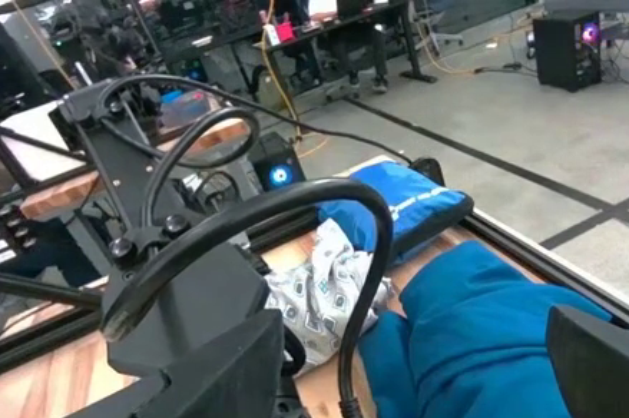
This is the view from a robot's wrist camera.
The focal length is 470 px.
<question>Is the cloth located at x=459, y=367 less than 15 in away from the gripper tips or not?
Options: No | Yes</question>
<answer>Yes</answer>
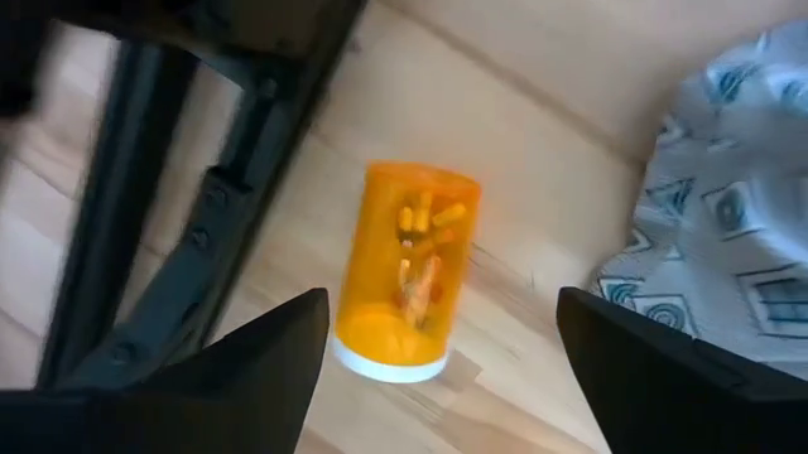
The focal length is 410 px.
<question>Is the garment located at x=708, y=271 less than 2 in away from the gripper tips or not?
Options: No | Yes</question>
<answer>No</answer>
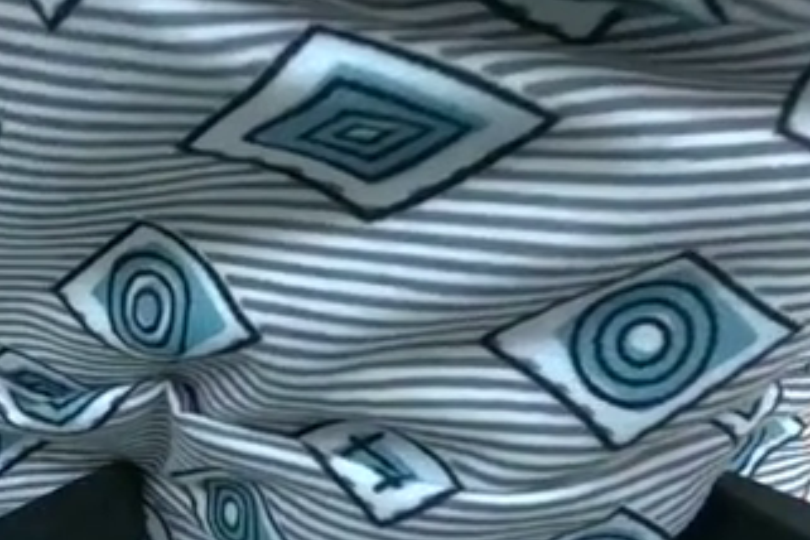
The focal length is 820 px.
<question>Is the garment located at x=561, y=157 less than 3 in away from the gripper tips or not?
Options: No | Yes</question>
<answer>Yes</answer>
